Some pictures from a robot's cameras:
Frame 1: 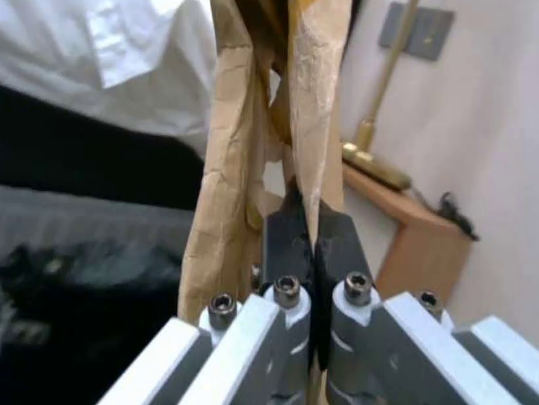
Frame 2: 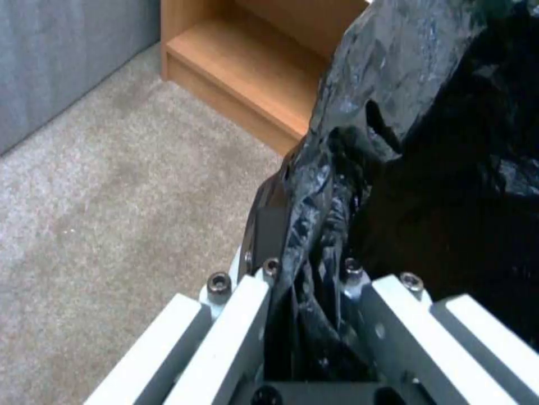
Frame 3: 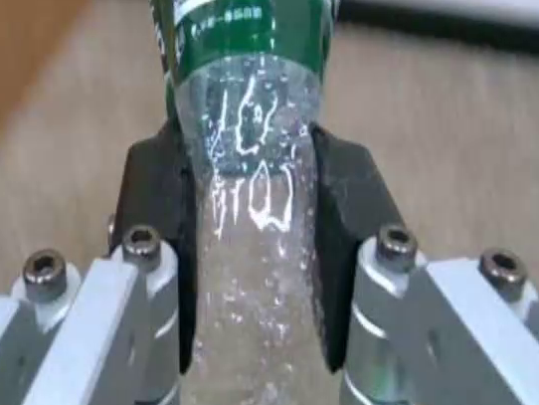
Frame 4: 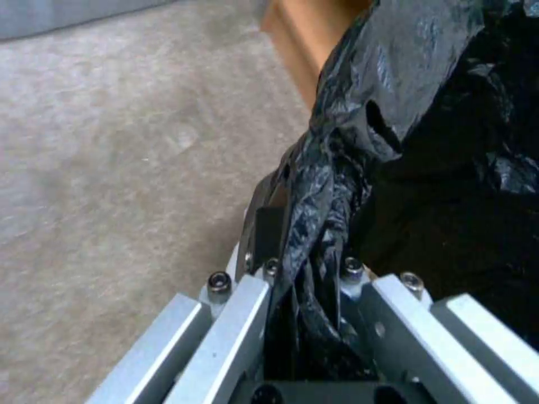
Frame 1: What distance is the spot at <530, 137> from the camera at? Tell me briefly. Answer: About 0.620 meters from the camera.
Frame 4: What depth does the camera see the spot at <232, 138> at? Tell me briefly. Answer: Estimated at 0.439 meters.
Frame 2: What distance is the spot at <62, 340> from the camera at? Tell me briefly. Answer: I'd say 0.328 meters.
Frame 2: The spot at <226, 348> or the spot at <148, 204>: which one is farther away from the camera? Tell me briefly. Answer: It's the spot at <148, 204>.
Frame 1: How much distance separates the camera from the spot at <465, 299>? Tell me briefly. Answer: The spot at <465, 299> sits about 0.668 meters away.
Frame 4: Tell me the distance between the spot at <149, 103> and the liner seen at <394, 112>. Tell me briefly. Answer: Around 0.361 meters, point to point.
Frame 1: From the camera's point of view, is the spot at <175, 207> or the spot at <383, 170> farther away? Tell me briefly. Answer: The spot at <175, 207>.
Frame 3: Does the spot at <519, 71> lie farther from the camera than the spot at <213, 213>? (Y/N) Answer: Y
